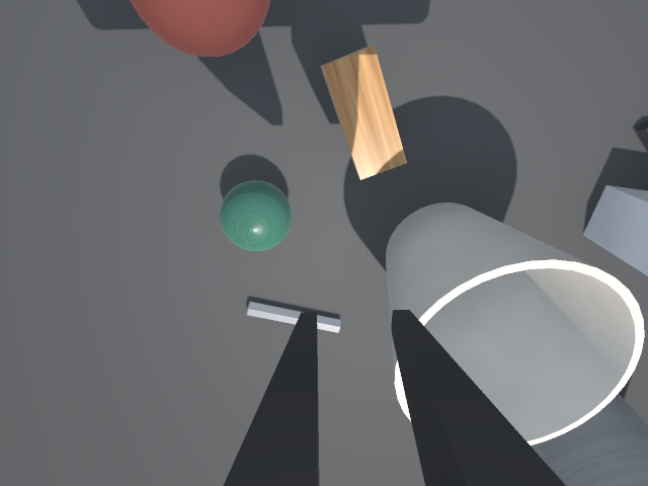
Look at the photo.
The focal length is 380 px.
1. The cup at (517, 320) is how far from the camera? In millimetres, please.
~188 mm
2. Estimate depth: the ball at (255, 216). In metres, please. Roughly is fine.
~0.17 m
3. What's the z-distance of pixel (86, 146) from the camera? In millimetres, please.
~185 mm
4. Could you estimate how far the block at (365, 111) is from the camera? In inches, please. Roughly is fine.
~6 in
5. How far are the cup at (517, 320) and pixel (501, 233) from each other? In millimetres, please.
~66 mm
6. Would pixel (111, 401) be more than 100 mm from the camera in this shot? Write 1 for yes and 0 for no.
1
